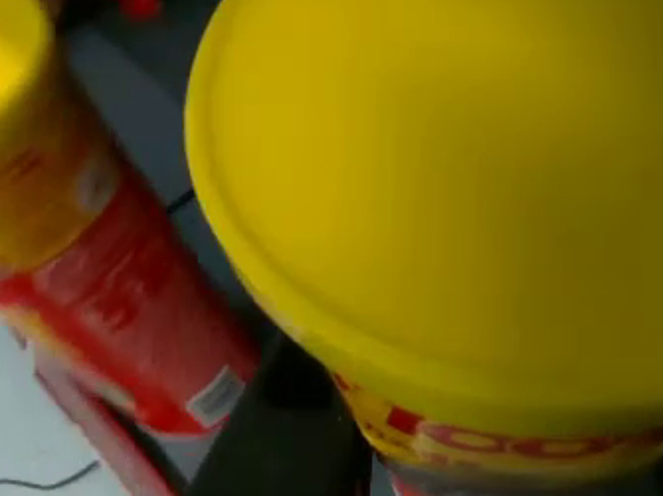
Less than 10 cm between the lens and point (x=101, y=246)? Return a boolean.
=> false
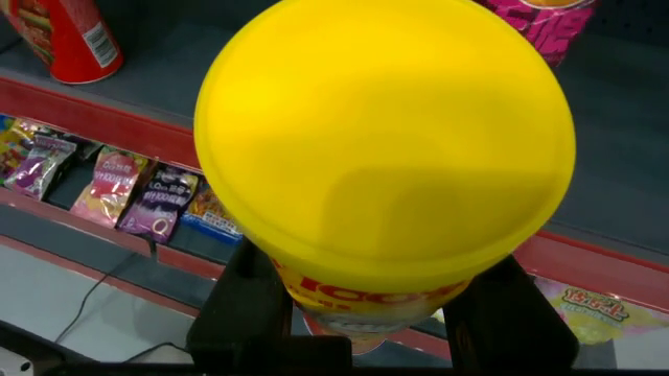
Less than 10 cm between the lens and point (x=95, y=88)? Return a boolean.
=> false
